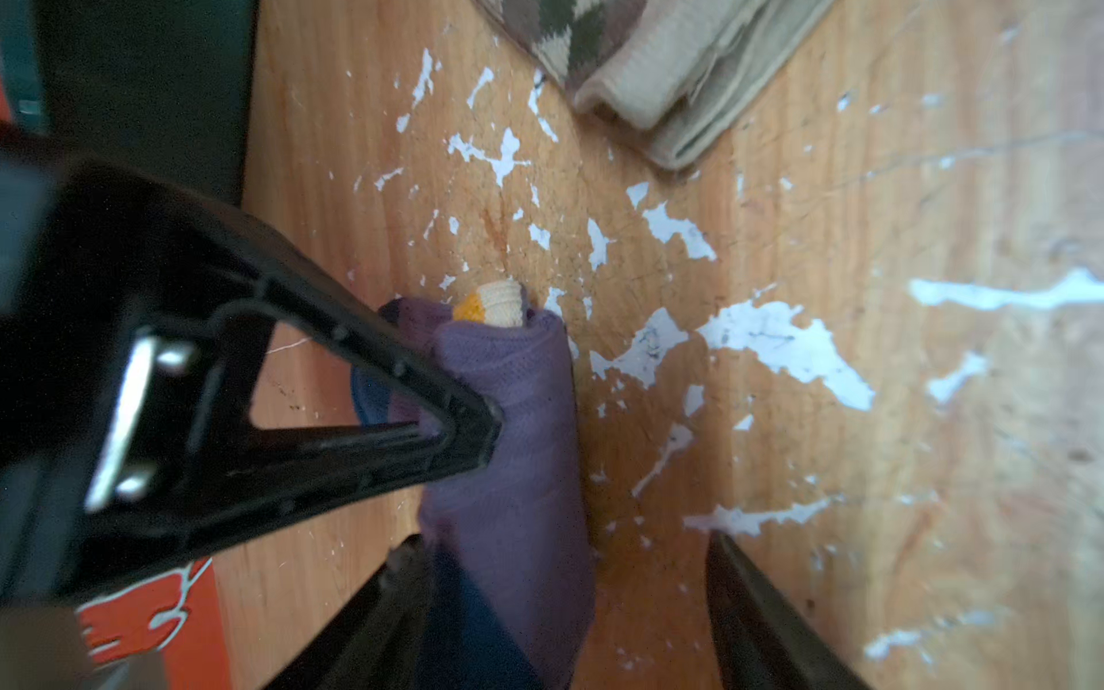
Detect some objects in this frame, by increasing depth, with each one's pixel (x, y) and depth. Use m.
1. camouflage cloth: [670, 76], 0.079 m
2. purple folded cloth: [516, 525], 0.106 m

